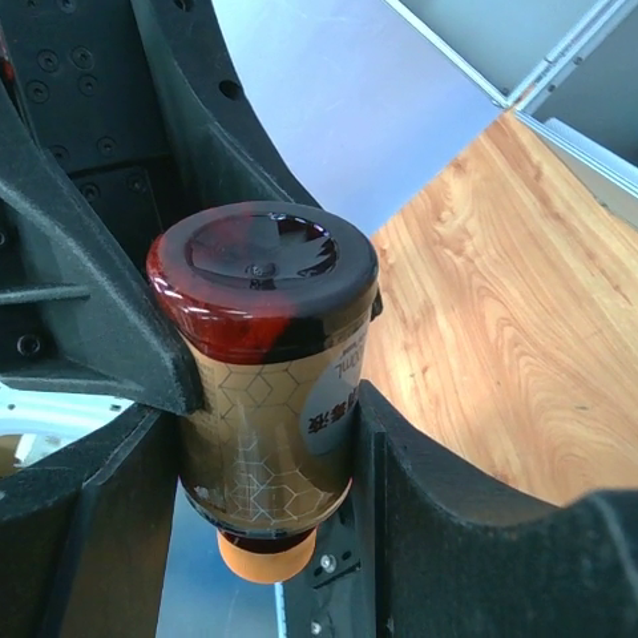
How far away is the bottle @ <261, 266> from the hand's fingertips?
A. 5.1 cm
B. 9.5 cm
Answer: A.
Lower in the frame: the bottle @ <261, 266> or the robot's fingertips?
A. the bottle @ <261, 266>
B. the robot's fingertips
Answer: B.
